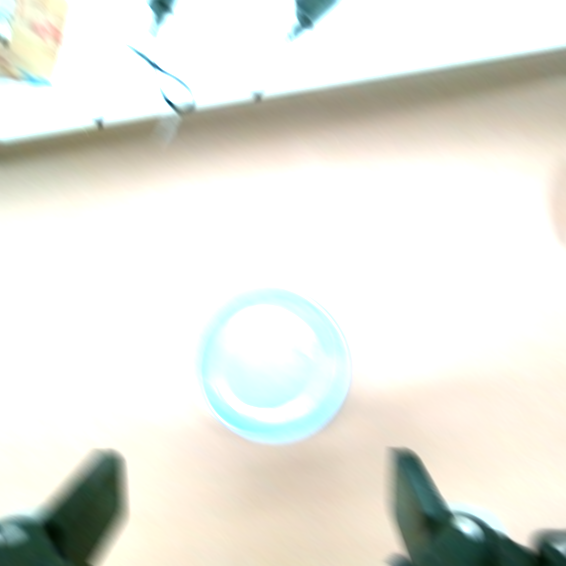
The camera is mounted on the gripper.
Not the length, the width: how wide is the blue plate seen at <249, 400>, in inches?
7.8
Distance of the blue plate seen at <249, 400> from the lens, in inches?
24.1
